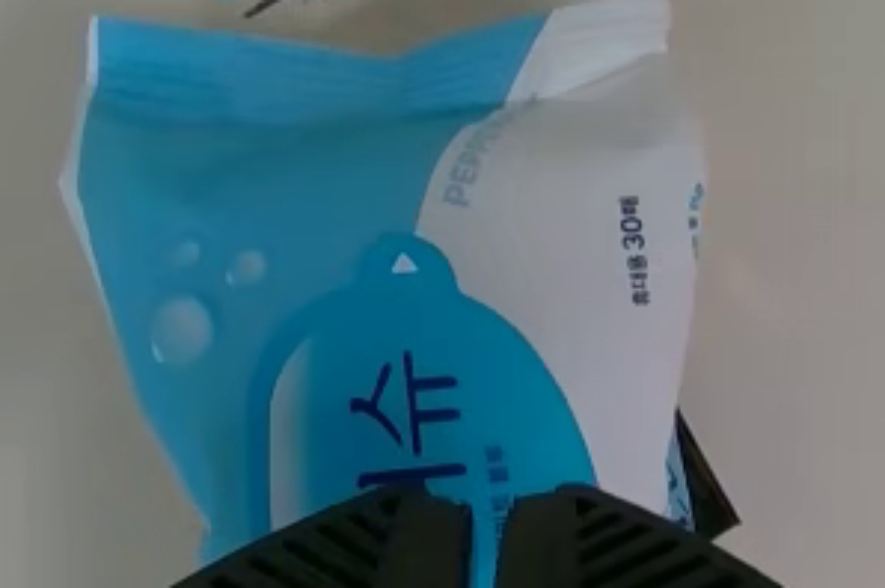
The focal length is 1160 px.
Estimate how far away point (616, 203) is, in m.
0.145
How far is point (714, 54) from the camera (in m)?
0.190
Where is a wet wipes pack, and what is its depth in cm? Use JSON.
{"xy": [384, 271], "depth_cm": 14.0}
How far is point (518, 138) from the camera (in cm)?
14.8
